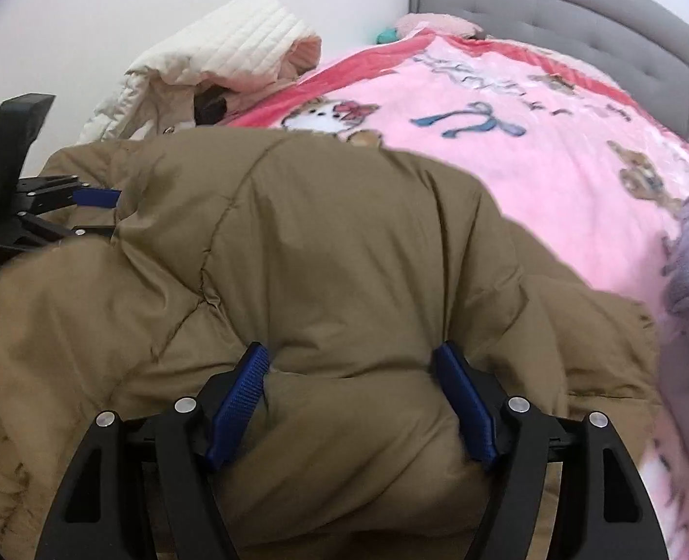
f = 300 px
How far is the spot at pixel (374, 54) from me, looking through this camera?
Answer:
Maybe 24.7 inches.
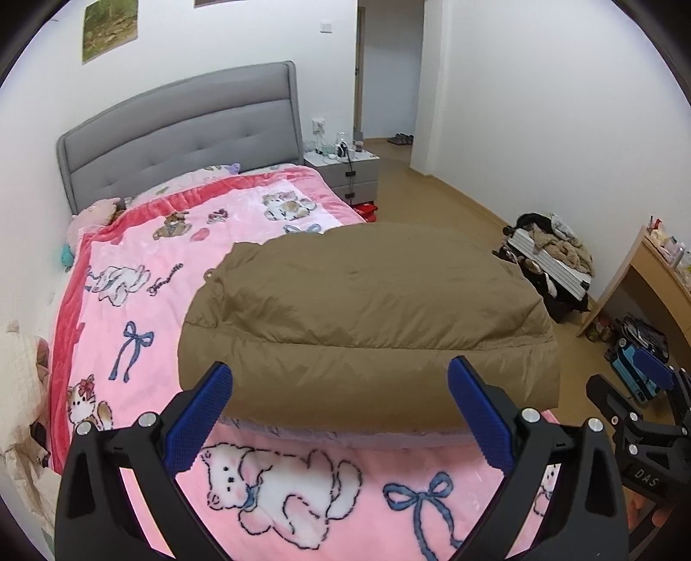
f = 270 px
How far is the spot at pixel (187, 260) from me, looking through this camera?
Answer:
Maybe 28.5 inches.
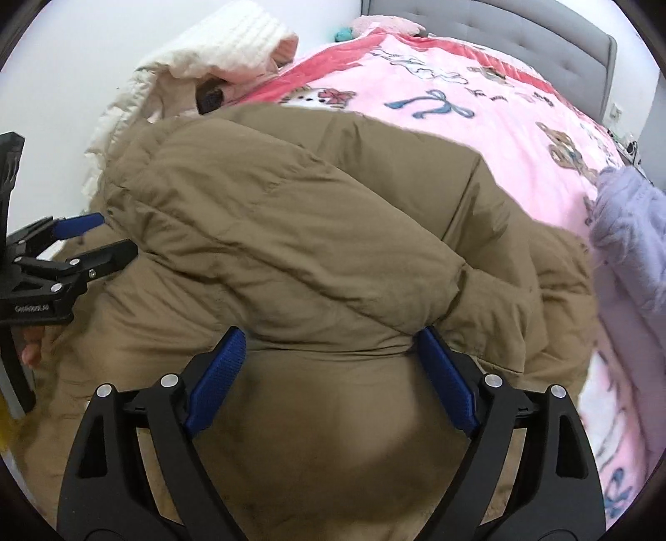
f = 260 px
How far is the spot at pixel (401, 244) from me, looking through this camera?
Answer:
Maybe 3.8 inches.
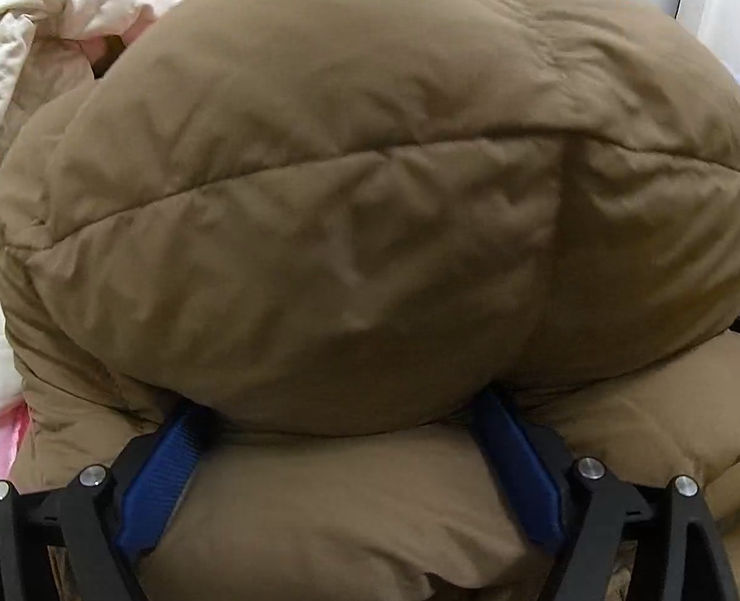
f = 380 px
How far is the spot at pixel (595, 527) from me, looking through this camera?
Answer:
Maybe 2.0 inches.
